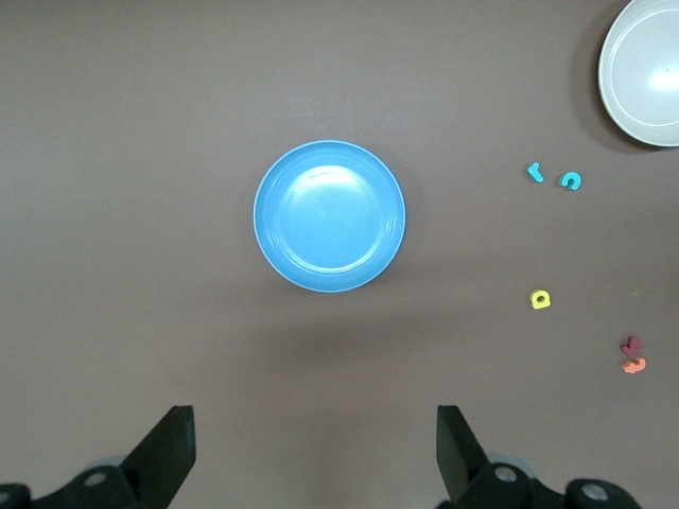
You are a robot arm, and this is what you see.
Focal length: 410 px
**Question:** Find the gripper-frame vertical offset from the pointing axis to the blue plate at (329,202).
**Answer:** 0.104 metres up

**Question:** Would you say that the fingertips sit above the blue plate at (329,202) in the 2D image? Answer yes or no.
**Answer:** no

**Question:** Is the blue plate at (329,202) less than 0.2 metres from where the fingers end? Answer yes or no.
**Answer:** no

